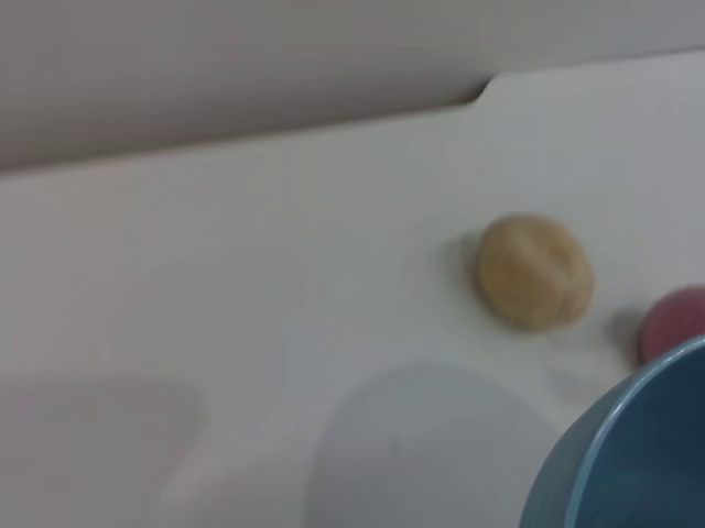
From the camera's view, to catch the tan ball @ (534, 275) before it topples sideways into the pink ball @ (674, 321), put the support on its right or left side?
right

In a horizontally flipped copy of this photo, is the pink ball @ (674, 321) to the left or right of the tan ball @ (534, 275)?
left

